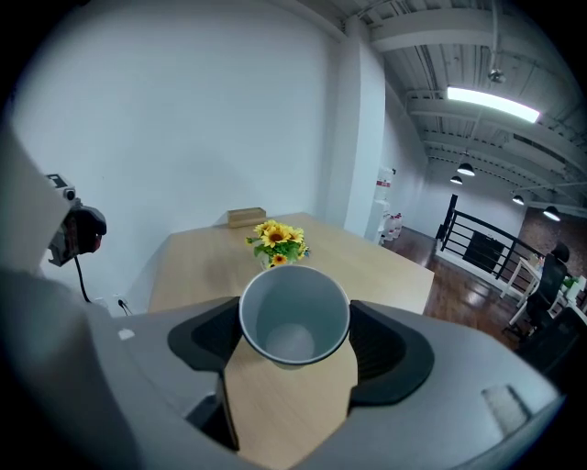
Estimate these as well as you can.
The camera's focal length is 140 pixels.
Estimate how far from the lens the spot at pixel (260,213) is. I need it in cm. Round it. ~86 cm
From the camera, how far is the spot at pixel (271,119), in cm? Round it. ~76 cm
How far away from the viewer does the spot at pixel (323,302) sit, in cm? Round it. ~10 cm
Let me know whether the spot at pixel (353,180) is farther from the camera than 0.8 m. Yes
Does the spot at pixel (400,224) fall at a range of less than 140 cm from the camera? No
